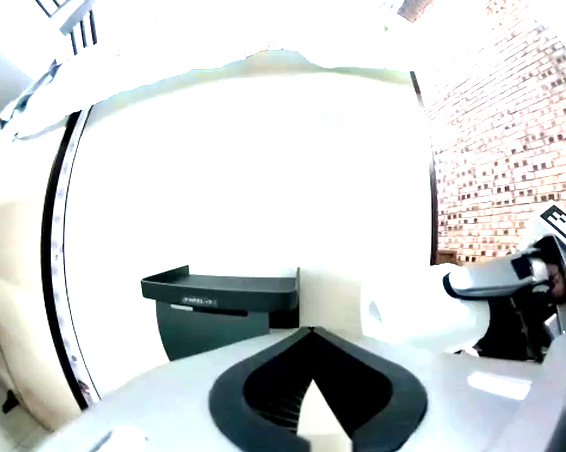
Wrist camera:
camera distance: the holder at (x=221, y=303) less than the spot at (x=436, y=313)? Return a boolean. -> False
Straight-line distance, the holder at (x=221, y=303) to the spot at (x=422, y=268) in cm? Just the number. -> 29.1
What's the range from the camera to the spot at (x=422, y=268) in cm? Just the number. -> 22.8
